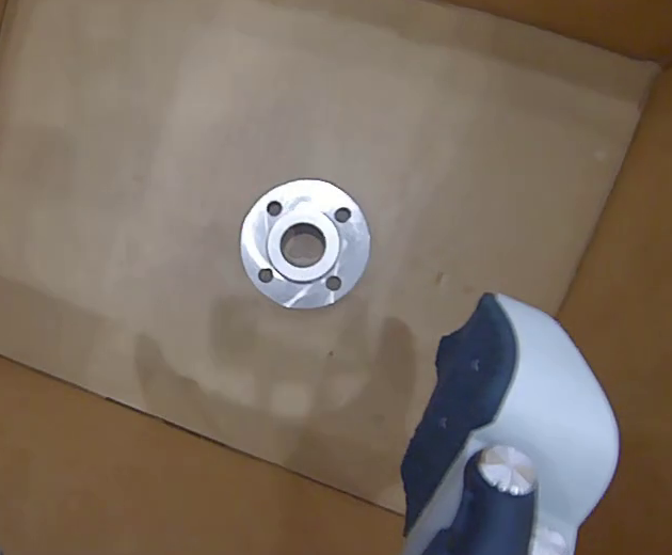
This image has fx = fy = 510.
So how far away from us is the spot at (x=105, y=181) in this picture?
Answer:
23.3 centimetres.
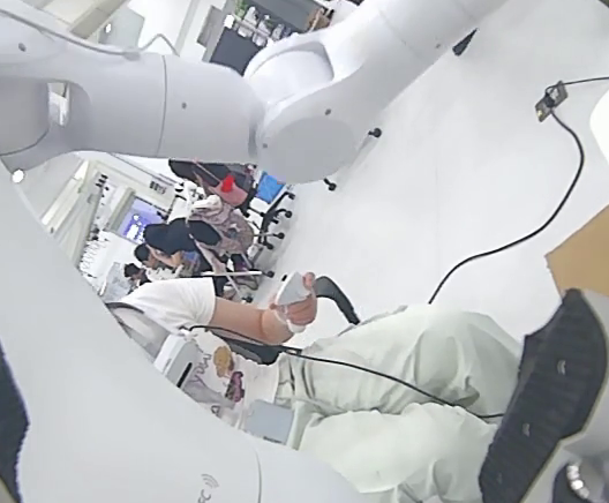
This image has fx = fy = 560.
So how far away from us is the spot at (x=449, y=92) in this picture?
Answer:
296.5 centimetres.
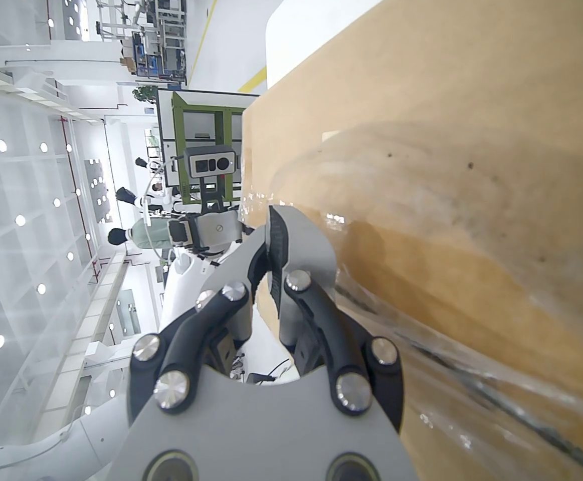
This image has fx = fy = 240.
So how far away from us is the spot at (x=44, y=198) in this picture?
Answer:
441.7 centimetres.
